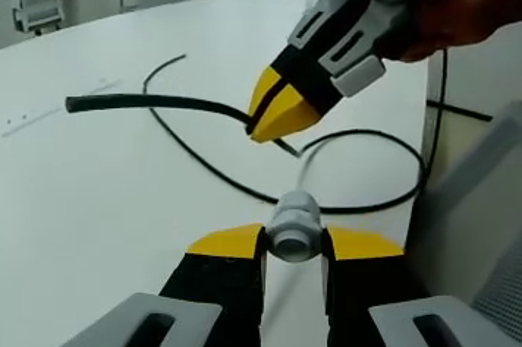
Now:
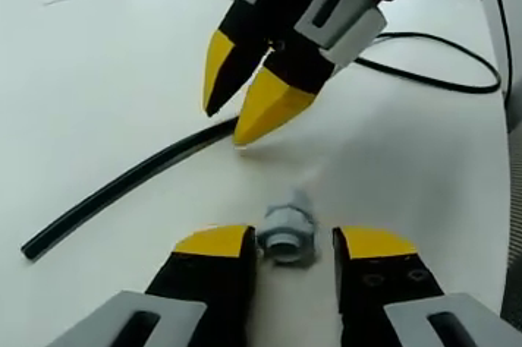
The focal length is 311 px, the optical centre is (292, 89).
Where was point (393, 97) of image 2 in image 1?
hidden
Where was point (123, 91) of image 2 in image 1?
[76, 261]
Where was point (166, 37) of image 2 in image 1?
[102, 191]
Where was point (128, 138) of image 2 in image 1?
[87, 307]
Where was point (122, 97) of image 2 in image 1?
[76, 268]
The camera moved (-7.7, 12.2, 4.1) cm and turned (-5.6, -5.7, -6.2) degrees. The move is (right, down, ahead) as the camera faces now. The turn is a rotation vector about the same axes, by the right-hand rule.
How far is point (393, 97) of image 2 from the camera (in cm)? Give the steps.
Match in image 1: hidden, so can't triangulate
Estimated depth ≈ 26.2 cm
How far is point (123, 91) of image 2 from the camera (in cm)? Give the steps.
Match in image 1: (76, 261)
Lens distortion: too large to triangulate
Estimated depth ≈ 20.7 cm
